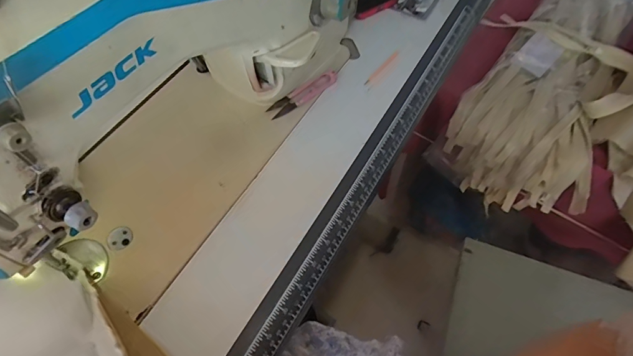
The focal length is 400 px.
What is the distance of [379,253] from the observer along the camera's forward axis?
1.179 meters

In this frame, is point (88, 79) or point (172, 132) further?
point (172, 132)

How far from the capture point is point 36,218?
27.1cm

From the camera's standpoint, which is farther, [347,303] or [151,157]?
[347,303]

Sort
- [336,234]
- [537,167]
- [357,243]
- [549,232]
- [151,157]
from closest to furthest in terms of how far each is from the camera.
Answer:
[336,234]
[151,157]
[537,167]
[549,232]
[357,243]

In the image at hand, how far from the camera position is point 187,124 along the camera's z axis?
1.602ft

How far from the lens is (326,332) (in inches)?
19.82

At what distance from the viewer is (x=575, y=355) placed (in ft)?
1.010

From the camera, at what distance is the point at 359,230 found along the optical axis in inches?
46.08

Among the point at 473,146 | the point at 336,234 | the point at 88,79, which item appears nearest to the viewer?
the point at 88,79

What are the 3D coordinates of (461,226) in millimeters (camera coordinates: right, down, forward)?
(381, 127, 1052)

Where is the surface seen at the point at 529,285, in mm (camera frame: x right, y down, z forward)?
(355, 180, 667)

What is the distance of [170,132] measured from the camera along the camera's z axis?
18.97 inches

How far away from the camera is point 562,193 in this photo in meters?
0.708

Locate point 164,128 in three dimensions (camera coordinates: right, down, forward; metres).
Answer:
(-0.184, -0.060, 0.485)

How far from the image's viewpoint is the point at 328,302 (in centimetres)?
122.5

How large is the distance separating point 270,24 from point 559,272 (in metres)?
0.595

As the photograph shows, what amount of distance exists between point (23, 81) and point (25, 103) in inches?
0.51

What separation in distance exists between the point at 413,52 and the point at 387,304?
876 millimetres

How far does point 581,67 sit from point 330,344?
2.223 feet

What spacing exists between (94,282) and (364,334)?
1.001 metres

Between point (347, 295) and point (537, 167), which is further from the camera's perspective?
point (347, 295)

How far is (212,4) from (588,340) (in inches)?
15.31
